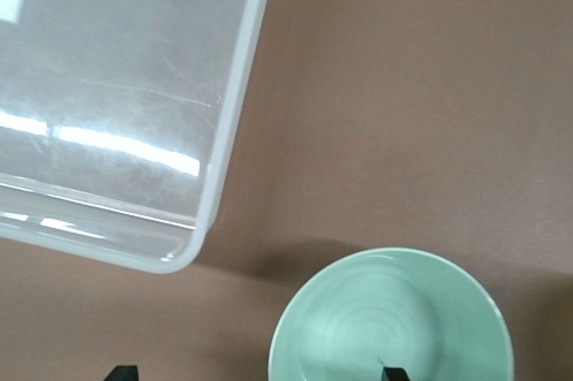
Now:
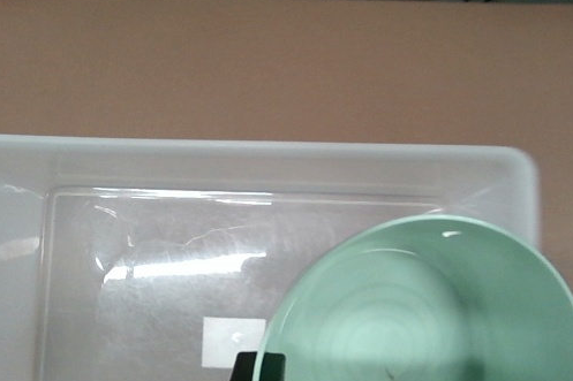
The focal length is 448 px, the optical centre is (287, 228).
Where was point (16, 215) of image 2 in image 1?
out of view
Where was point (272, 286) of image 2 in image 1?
out of view
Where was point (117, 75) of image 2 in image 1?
out of view
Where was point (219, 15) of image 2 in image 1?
out of view
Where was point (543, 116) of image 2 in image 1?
out of view
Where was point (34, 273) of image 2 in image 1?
out of view
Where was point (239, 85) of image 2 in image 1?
out of view
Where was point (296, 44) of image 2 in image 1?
out of view
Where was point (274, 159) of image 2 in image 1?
out of view
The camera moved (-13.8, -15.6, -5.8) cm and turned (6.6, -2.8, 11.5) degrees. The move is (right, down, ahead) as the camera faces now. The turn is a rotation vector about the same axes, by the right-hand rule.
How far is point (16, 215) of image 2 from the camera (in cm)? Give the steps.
In image 1: out of view, so can't triangulate
Depth ≈ 30.2 cm
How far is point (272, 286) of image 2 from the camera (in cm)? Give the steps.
In image 1: out of view, so can't triangulate
Depth ≈ 32.5 cm
